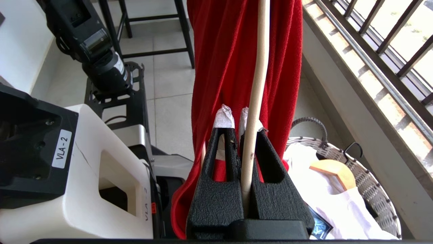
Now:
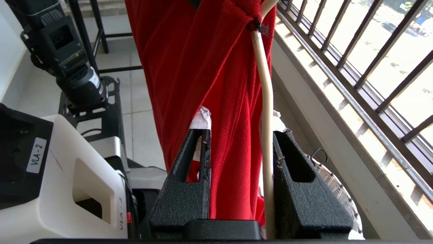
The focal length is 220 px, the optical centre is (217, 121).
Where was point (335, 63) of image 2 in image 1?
[374, 48]
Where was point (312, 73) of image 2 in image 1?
[346, 59]
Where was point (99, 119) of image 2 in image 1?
[124, 106]
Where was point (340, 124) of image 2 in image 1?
[377, 116]
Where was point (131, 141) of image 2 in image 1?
[154, 127]
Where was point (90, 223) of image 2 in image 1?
[116, 217]
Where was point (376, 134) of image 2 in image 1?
[419, 128]
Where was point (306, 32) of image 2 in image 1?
[342, 13]
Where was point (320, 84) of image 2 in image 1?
[356, 72]
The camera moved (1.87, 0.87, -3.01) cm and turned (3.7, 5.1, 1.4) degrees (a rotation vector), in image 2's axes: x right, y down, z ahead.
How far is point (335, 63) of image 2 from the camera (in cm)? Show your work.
Same point in image 1: (374, 48)
Lens distortion: small
Without the rotation = (374, 48) rotated by (-3.7, -5.1, -1.4) degrees = (342, 64)
Disparity in x = 342 − 335 = 7 px, too small to triangulate
Depth ≈ 98.1 cm
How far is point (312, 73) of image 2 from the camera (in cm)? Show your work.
Same point in image 1: (346, 59)
Lens distortion: small
Without the rotation = (346, 59) rotated by (-3.7, -5.1, -1.4) degrees = (318, 74)
Disparity in x = 318 − 312 = 6 px, too small to triangulate
Depth ≈ 102.5 cm
